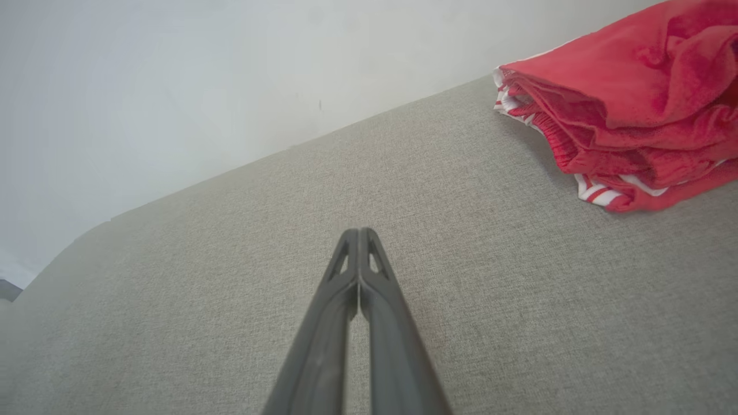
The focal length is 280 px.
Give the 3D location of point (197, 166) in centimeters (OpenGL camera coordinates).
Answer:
(-39.1, 14.2, -62.8)

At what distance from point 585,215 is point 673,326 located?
7.3cm

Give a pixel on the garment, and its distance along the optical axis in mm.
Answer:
(628, 109), 133 mm

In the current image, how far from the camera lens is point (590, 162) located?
0.531 ft

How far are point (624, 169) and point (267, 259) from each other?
0.26 metres

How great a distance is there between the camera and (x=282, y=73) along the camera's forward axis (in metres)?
0.51

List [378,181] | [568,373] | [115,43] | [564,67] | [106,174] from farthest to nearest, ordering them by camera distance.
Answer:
1. [106,174]
2. [115,43]
3. [378,181]
4. [564,67]
5. [568,373]

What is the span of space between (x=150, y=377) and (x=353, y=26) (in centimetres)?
54.0

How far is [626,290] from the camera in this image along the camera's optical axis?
13.6 cm

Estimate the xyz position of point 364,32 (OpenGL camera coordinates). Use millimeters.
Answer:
(-10, 333, -468)

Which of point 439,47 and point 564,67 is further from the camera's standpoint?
point 439,47

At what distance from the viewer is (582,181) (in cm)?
18.2

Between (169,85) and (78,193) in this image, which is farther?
(78,193)

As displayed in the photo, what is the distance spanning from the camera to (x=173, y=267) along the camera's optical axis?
0.920ft

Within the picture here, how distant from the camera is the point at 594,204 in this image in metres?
0.17

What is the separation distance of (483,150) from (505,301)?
14.3cm

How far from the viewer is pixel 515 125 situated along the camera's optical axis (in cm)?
25.3

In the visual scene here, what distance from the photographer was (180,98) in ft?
1.75
